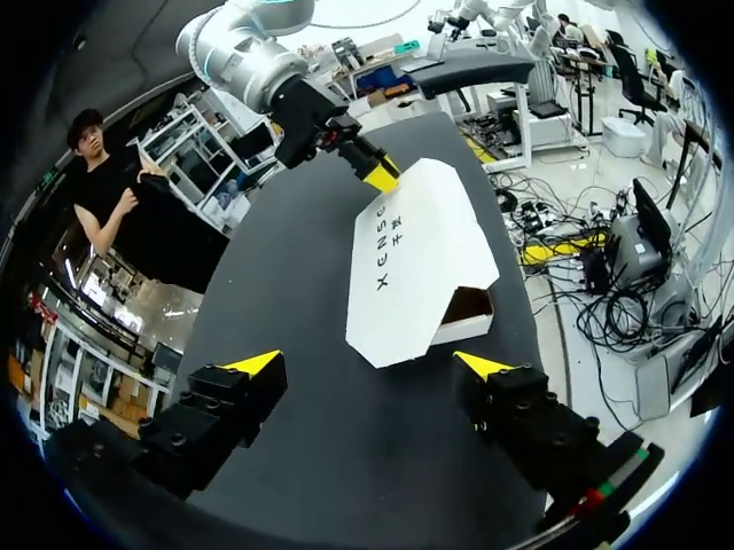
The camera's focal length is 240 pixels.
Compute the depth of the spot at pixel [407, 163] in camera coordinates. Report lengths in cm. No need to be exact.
It's 46 cm away.
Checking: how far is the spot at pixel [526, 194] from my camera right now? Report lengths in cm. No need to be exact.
It's roughly 118 cm from the lens.
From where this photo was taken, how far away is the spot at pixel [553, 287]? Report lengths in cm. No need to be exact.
81 cm, roughly.
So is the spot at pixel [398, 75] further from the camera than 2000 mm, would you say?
yep
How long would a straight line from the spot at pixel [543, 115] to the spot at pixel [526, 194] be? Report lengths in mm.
Around 639 mm, point to point.
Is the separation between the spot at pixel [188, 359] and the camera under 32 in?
yep
